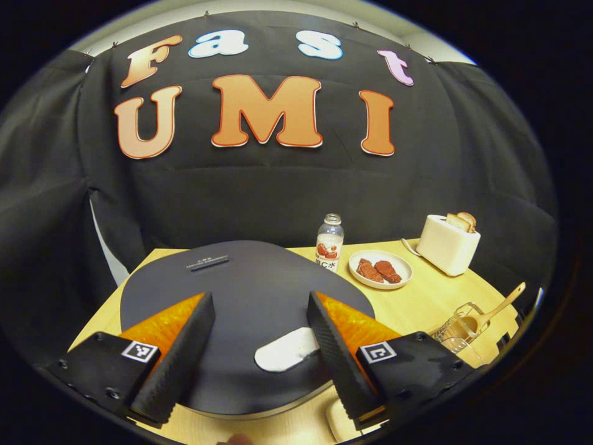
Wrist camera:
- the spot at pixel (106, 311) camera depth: 25.8 cm
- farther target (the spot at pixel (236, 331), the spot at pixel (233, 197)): the spot at pixel (233, 197)
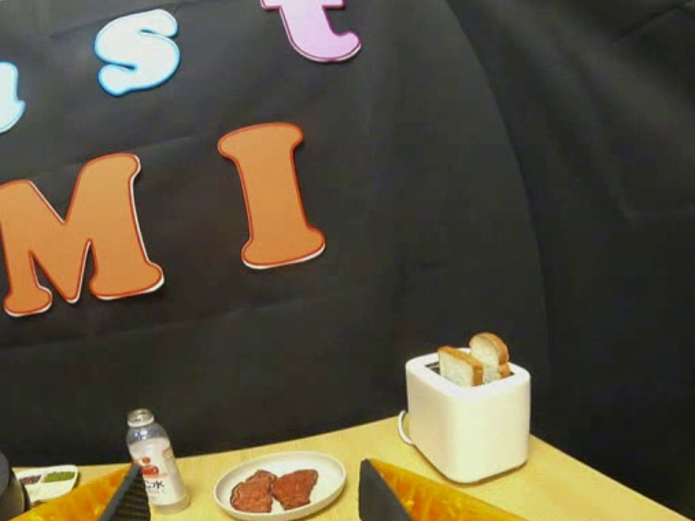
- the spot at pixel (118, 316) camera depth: 74.9 cm
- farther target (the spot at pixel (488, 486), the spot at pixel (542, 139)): the spot at pixel (542, 139)
